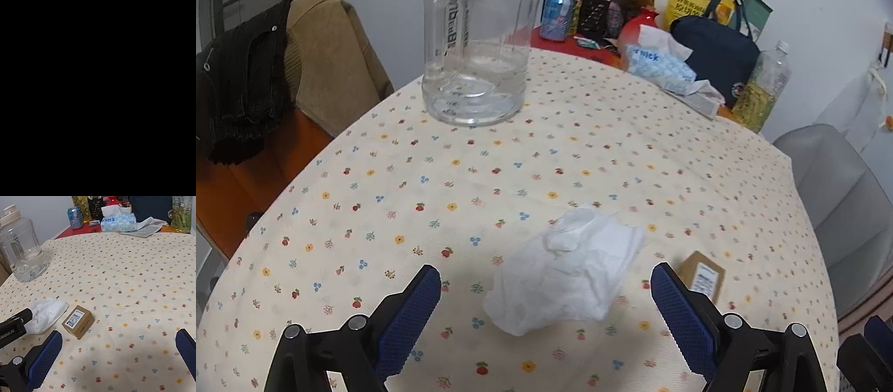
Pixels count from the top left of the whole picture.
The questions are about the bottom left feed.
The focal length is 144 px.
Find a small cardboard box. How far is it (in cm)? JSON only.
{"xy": [78, 320], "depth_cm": 22.1}
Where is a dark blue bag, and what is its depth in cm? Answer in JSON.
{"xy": [151, 199], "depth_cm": 51.8}
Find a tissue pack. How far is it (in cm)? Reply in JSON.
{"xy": [118, 222], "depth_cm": 51.1}
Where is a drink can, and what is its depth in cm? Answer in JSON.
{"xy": [75, 217], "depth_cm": 62.3}
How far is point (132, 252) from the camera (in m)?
0.416
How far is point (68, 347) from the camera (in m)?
0.215
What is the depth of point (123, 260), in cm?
38.8
